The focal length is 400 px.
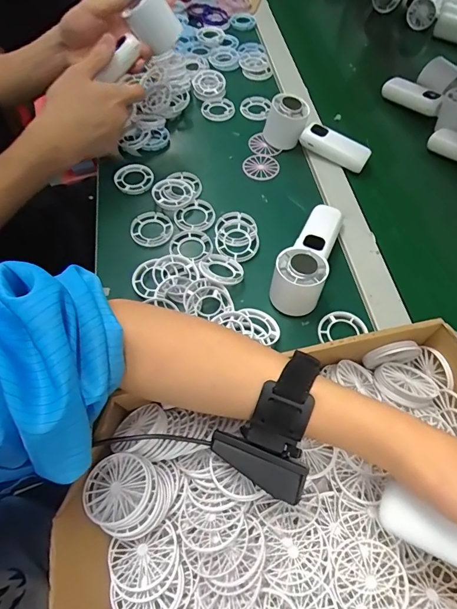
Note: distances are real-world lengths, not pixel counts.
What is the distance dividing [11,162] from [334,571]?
1.573 feet

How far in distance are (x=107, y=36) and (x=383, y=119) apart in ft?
1.611

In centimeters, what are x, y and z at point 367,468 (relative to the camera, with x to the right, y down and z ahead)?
(11.0, 13.0, 31.9)

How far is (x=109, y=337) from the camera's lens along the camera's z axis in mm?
260

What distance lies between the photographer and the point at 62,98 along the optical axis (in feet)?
1.444

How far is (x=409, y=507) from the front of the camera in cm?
26.0

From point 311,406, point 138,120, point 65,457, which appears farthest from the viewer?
point 138,120

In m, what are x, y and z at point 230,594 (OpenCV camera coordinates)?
(0.001, 0.201, 0.278)

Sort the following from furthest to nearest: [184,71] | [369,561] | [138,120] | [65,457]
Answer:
[184,71], [138,120], [369,561], [65,457]

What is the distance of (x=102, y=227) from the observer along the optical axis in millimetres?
587

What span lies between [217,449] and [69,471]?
0.104 m

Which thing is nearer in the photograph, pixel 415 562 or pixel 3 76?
pixel 415 562

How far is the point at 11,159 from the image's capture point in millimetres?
426

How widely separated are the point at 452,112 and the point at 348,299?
0.378 metres

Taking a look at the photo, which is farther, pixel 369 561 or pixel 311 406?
pixel 369 561

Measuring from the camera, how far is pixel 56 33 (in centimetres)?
51.6

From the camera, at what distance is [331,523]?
30.9cm

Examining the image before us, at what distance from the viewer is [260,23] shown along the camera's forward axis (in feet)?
2.628

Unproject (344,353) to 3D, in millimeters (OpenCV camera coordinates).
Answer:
(104, 44, 358)

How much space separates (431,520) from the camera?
0.827 feet

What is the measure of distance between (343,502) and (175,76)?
63.7 cm

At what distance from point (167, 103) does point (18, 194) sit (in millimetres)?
288
